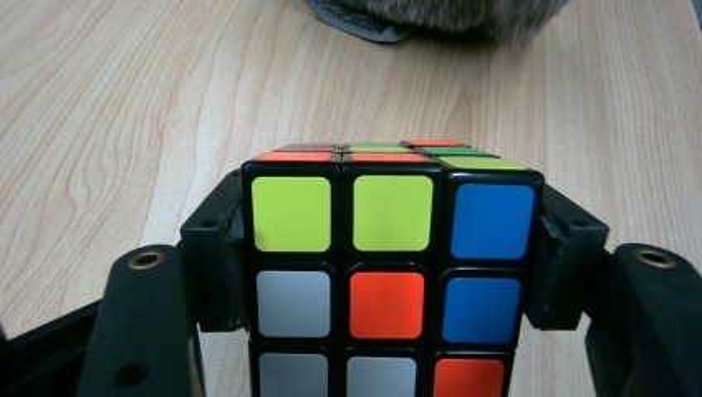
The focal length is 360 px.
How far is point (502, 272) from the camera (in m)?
0.078
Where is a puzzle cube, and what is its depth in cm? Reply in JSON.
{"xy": [389, 273], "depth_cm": 7.8}
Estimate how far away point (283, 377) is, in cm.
8.3
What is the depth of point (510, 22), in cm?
16.8
